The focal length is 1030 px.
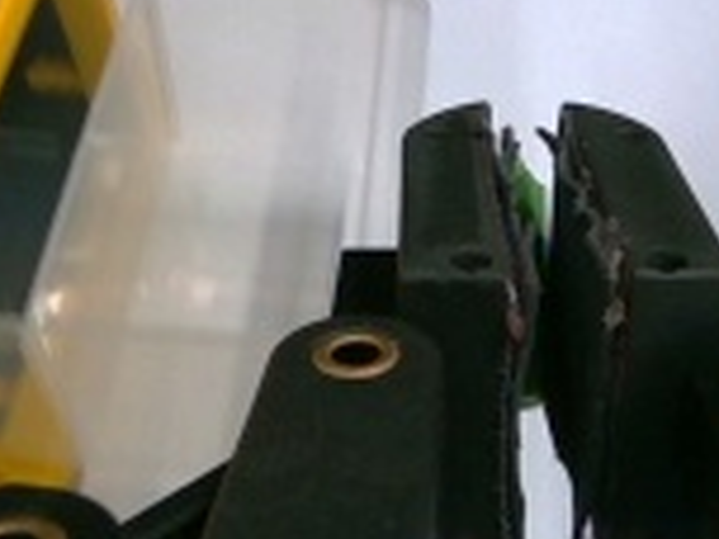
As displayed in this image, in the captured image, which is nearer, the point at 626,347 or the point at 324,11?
the point at 626,347

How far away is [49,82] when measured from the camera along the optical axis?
1.104ft

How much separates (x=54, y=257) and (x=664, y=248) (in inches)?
6.96

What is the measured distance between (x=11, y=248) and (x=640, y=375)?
285 mm

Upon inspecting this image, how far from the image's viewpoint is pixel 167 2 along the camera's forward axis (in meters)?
0.293

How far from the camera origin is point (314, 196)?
0.362 metres

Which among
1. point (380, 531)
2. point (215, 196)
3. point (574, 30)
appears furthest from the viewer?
point (574, 30)

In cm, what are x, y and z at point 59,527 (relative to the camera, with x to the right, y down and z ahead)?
(-1.8, 1.5, 6.3)

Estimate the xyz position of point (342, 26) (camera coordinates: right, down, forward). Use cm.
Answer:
(-0.5, -7.1, 29.6)

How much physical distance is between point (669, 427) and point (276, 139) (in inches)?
10.89

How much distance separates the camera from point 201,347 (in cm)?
21.6

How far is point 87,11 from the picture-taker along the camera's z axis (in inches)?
11.62

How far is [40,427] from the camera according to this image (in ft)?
0.865

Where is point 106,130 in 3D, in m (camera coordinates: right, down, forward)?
(-0.065, -0.036, 0.267)

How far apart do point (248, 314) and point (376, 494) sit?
27.9cm

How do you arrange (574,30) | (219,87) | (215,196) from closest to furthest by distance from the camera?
(219,87) → (215,196) → (574,30)

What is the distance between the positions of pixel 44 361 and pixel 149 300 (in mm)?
113

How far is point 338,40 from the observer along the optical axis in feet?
0.990

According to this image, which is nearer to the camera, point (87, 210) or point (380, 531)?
point (380, 531)

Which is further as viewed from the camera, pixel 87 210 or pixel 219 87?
pixel 219 87

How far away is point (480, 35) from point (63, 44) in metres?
0.165

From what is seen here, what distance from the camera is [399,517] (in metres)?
0.060

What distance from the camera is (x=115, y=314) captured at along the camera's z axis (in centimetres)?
30.9
